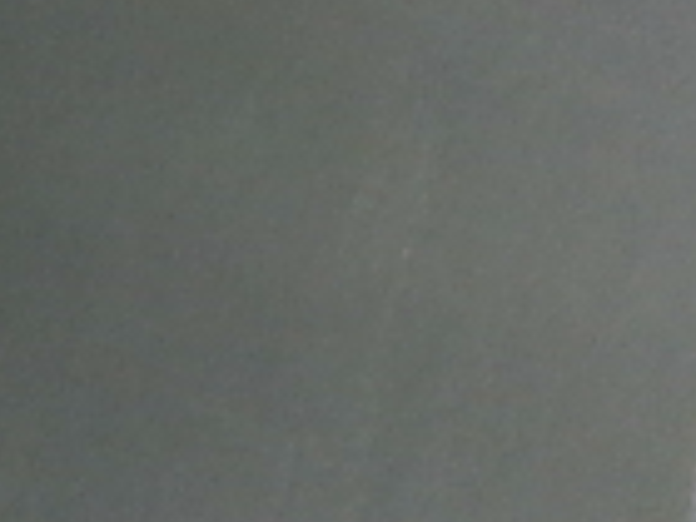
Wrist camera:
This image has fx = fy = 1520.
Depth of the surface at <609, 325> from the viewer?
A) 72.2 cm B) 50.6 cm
B
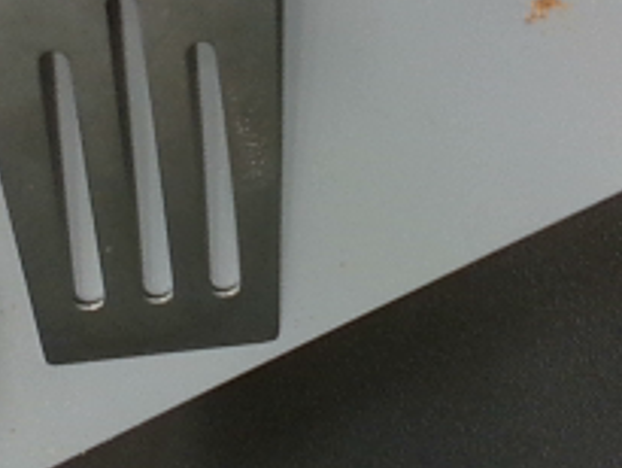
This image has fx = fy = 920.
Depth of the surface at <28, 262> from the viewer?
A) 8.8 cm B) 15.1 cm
B
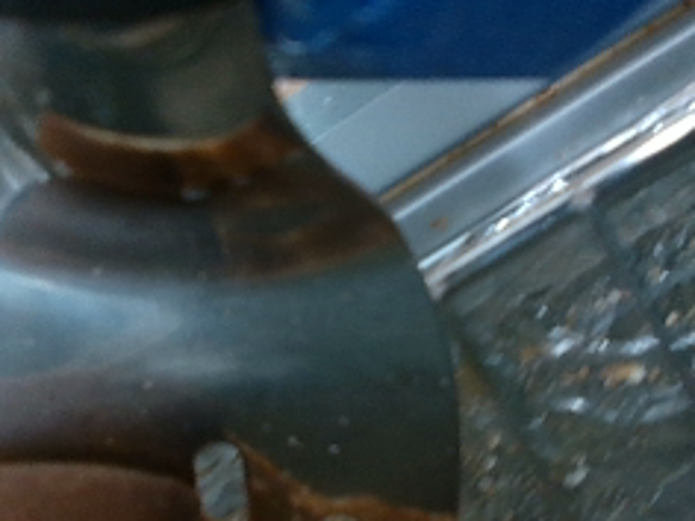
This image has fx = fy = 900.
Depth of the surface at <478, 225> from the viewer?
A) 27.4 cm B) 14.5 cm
B
